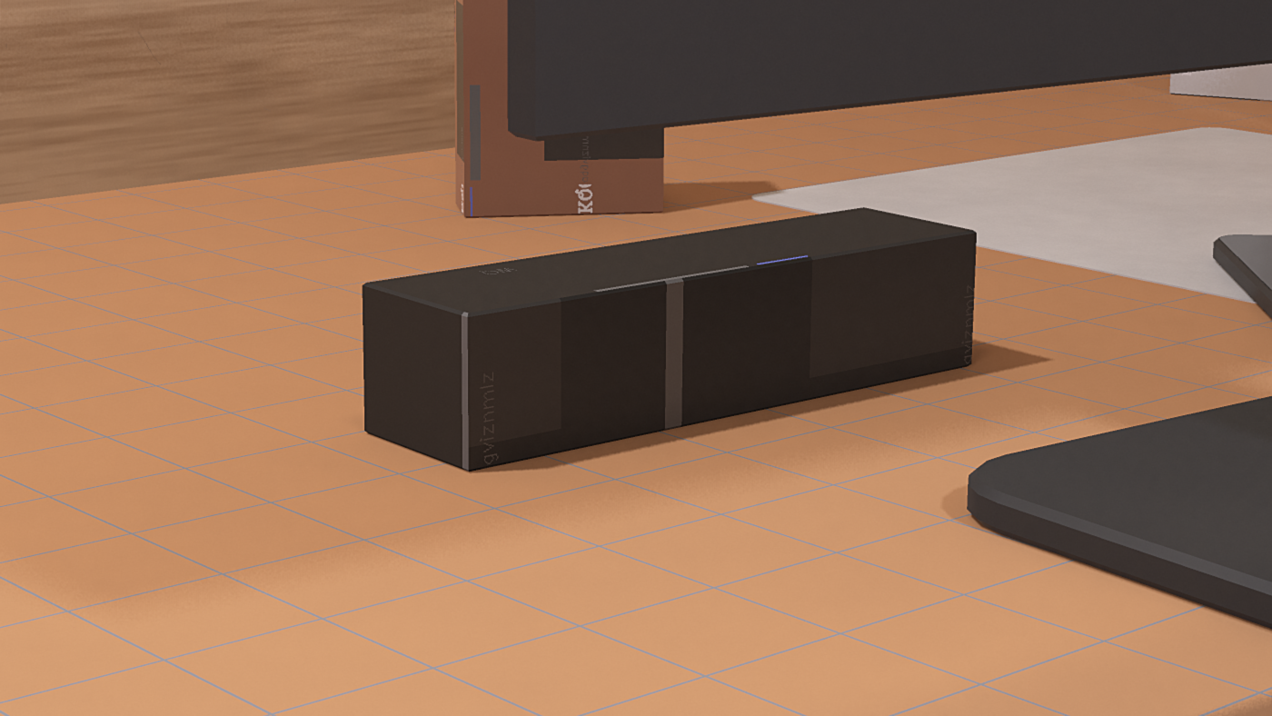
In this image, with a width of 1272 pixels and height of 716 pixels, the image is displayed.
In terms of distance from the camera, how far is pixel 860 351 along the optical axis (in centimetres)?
72.6

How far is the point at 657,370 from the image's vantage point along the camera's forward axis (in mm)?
679

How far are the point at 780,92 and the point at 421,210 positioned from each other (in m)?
0.552

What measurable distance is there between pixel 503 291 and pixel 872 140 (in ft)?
1.744

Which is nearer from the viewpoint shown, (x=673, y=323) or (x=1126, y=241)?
(x=673, y=323)

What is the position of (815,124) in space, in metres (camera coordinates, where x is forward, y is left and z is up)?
(1.211, -0.084, 0.109)

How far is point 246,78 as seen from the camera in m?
1.244

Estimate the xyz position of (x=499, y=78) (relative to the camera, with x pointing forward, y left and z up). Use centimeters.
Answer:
(96.5, 5.1, 10.4)

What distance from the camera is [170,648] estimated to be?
0.522m

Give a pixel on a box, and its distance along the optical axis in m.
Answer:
(660, 333), 0.677 m

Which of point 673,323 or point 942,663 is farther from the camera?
point 673,323

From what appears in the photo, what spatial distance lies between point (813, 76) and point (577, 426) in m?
0.226

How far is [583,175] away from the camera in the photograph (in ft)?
3.215

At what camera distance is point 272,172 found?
42.20 inches

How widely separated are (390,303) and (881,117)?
2.000 feet

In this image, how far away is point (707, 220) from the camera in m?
0.977

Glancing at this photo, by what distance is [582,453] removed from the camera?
26.12 inches
